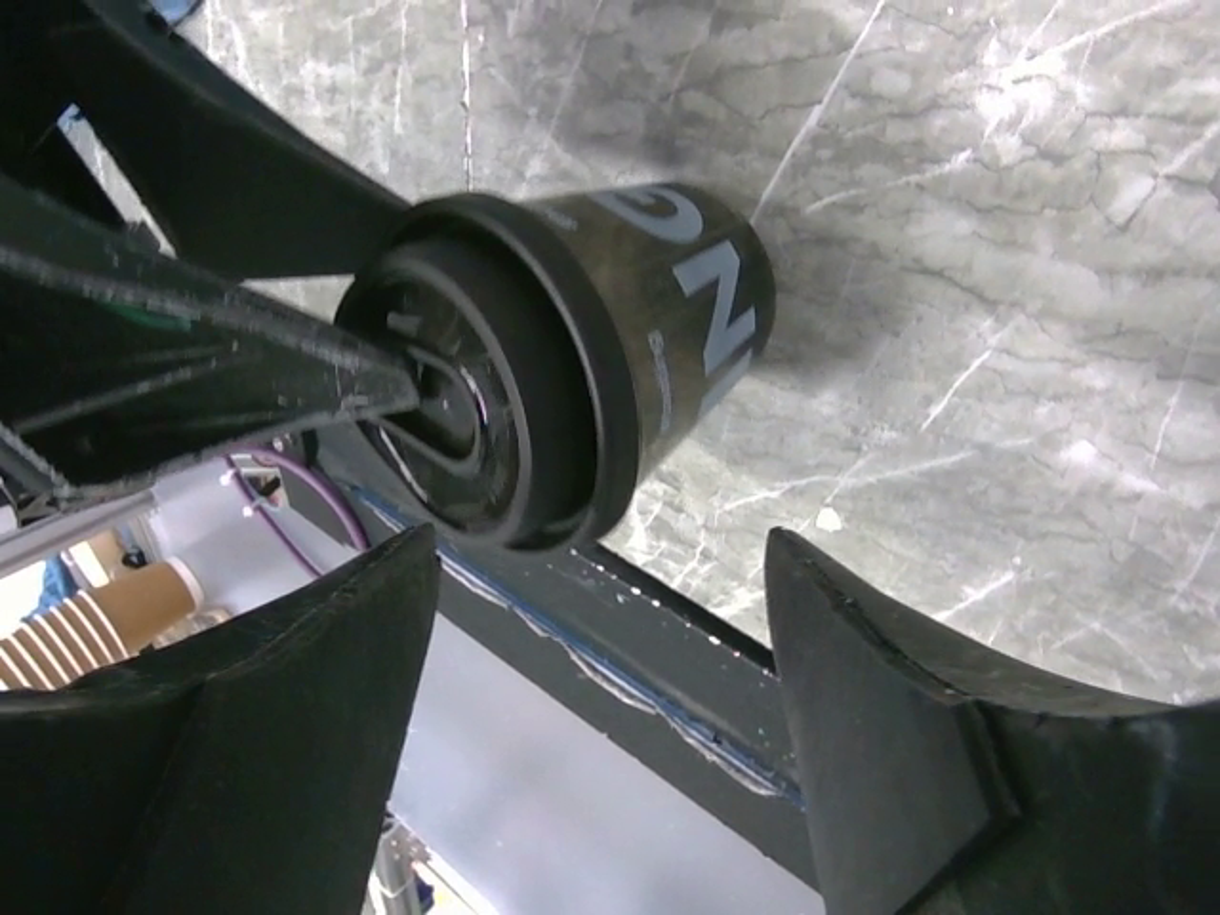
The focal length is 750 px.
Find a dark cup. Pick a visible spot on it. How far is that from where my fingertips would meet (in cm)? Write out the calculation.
Where the fingertips would meet: at (597, 546), depth: about 14.9 cm
Dark cup: at (574, 328), depth: about 14.7 cm
Forward = object depth - fingertip depth = 14.7 - 14.9 = -0.2 cm
Right of the fingertips: about -0.4 cm
Down from the fingertips: about -4.3 cm
Total distance = sqrt(forward^2 + right^2 + down^2) = sqrt((-0.2)^2 + (-0.4)^2 + (-4.3)^2) = 4.3 cm
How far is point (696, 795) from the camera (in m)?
0.369
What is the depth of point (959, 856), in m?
0.063
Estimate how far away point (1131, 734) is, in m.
0.042
